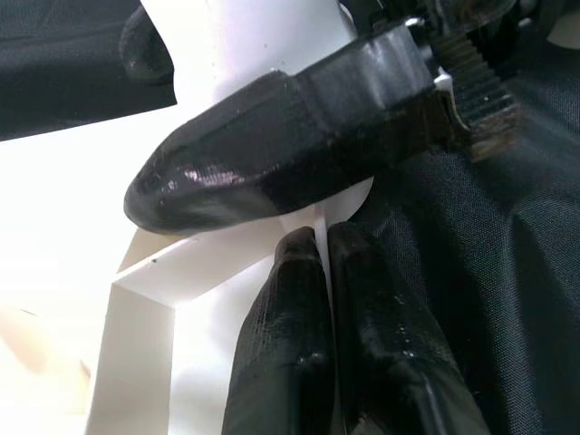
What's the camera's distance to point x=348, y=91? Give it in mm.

About 56 millimetres.

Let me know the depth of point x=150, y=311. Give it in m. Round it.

About 0.12 metres.

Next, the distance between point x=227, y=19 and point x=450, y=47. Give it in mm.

About 41 millimetres.

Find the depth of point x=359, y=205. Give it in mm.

About 117 millimetres.

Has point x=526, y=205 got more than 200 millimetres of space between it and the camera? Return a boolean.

False

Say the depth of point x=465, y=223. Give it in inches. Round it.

About 4 inches.

